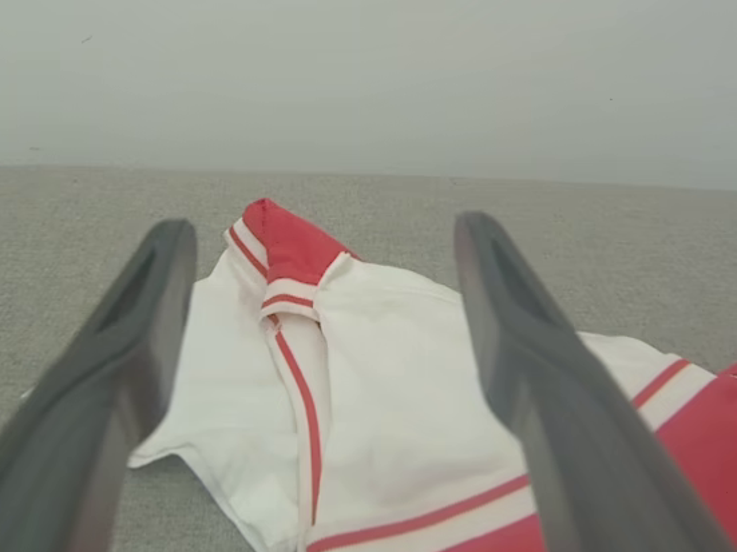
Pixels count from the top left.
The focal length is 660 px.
**Question:** Which one is closer up, the point at <115, 15> or the point at <555, 417>? Reply in plain English.
**Answer:** Should be the point at <555, 417>.

**Question:** Which of the point at <415, 126> and the point at <641, 231> is at the greater distance from the camera? Reply in plain English.
**Answer:** It's the point at <415, 126>.

**Question:** how far the point at <415, 126> from the point at <555, 417>
Reply in plain English.
**Answer:** Best guess: 56.3 cm.

**Question:** Not the pixel distance, the real one: how far is the point at <641, 231> from the point at <542, 68>? Reply in plain English.
**Answer:** Somewhere around 23.3 cm.

